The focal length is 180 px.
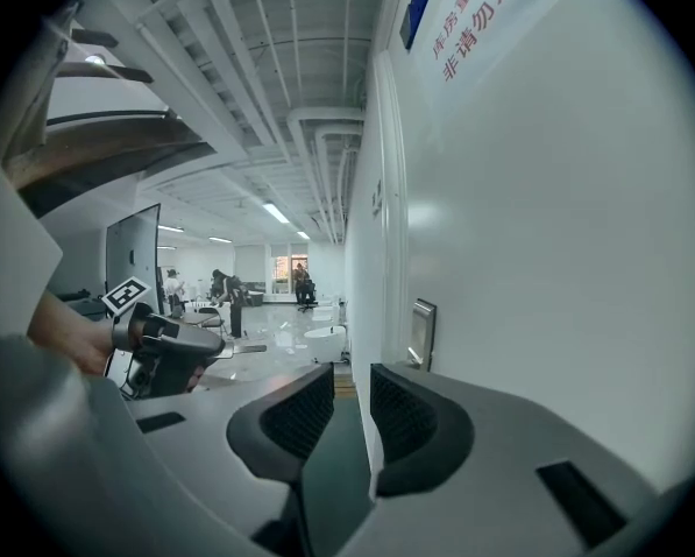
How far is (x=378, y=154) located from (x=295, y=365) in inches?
111.82

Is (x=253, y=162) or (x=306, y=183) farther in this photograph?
(x=306, y=183)

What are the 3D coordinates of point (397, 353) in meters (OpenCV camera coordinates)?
(0.128, 0.194, 0.423)

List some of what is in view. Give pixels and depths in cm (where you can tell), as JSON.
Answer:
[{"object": "white door", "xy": [557, 234]}, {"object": "silver metal lock plate", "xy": [423, 330], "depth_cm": 28.8}]

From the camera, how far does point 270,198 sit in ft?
9.18

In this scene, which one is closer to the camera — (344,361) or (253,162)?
(253,162)

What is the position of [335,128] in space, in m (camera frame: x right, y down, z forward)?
(-0.091, -1.094, 1.056)

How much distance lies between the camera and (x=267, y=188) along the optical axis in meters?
2.64

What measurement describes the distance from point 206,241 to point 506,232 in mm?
5795

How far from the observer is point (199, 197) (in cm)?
249.5

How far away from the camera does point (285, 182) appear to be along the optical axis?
2425mm

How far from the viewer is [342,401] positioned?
1.54m

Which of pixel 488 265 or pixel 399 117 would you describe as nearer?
pixel 488 265

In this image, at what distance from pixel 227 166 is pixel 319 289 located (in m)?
3.62

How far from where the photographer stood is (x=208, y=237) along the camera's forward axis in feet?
13.13

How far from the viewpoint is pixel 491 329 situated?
0.474 ft

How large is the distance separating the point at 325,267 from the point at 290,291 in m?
1.15

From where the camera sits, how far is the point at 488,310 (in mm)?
152
